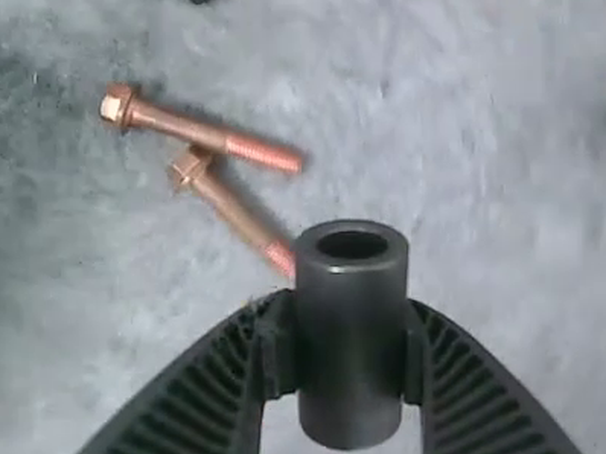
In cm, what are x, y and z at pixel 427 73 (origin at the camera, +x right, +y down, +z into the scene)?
(4.8, -6.0, 26.3)

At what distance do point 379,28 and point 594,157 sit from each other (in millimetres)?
100

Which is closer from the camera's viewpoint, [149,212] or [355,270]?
[355,270]

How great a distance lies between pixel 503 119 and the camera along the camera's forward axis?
10.39 inches

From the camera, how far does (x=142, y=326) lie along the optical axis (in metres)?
0.28

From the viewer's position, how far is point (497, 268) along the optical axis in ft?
0.89

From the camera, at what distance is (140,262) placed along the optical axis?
0.28m

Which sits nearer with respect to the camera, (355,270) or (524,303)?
(355,270)

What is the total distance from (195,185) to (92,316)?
69 mm

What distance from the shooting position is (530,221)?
0.27 m

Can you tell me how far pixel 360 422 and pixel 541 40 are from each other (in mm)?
196

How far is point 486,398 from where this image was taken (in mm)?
99

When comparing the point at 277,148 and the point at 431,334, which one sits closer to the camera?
the point at 431,334

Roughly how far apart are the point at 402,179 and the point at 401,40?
0.05m

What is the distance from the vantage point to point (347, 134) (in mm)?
268

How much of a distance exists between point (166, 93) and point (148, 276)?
0.07 meters

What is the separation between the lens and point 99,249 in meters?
0.28

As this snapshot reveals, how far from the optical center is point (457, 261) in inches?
10.73

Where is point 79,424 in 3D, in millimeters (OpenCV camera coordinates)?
(-88, 78, 291)

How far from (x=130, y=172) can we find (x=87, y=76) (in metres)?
0.04

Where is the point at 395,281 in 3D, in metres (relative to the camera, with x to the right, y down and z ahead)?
(0.015, 0.009, 0.111)
